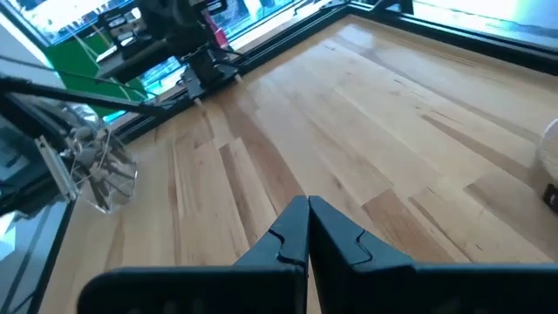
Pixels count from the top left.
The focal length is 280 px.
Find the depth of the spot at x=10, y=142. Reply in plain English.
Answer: In this image, the depth of the spot at x=10, y=142 is roughly 161.4 cm.
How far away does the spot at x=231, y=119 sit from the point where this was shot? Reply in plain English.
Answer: The spot at x=231, y=119 has a depth from the camera of 54.8 cm.
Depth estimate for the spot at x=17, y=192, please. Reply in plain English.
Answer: Looking through the camera, the spot at x=17, y=192 is about 65.8 cm away.
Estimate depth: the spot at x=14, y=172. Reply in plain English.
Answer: From the lens, the spot at x=14, y=172 is about 161.4 cm away.
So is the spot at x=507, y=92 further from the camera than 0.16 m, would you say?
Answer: Yes.
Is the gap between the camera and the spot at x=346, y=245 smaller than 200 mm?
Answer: Yes.
